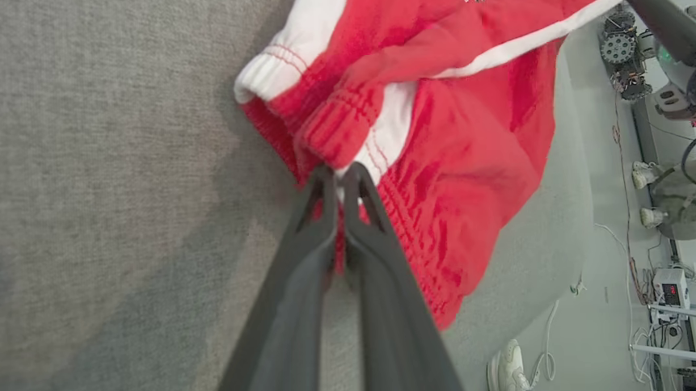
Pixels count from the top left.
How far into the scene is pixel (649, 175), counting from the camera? about 271 centimeters
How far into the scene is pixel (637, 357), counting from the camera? about 220 centimeters
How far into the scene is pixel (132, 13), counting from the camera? about 10 centimeters
